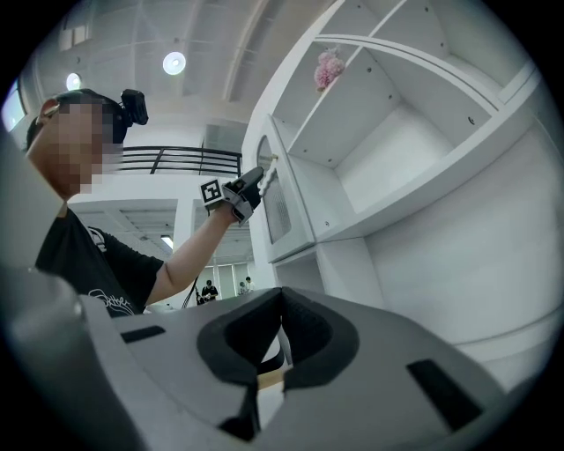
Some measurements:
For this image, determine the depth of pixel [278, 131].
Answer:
47.8 cm, roughly.
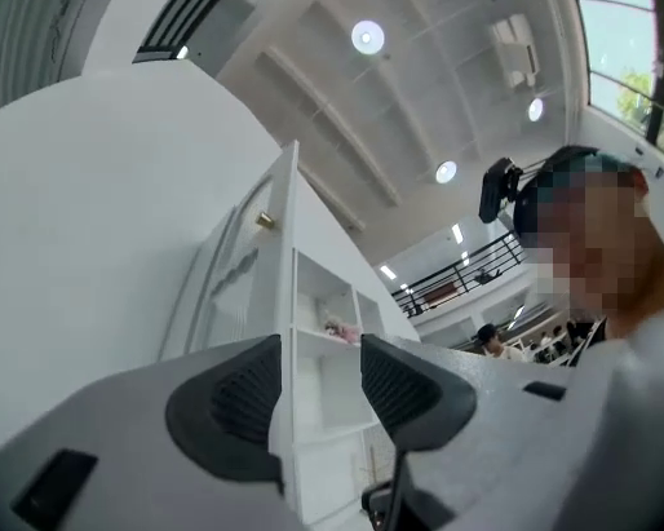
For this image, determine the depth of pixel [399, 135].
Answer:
379.1 cm, roughly.
